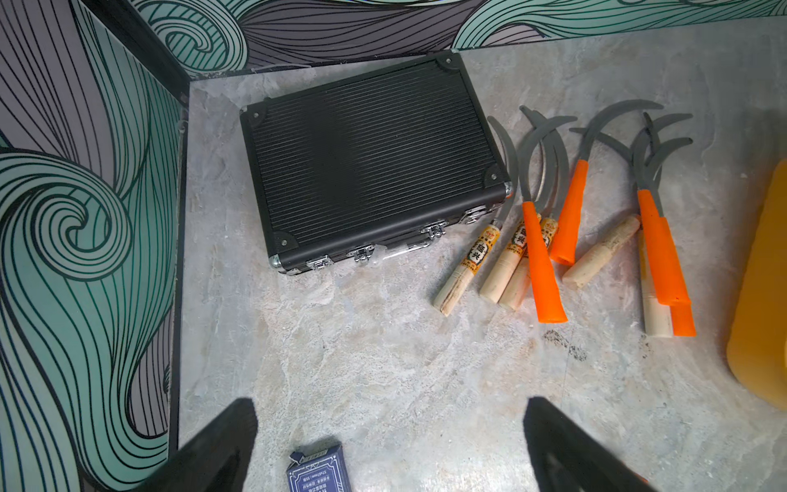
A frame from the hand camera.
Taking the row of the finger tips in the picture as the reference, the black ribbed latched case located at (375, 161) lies above it.
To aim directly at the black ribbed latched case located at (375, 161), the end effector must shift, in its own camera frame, up.
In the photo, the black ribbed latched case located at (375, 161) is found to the left of the gripper.
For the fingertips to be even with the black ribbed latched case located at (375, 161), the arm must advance 28.1 cm.
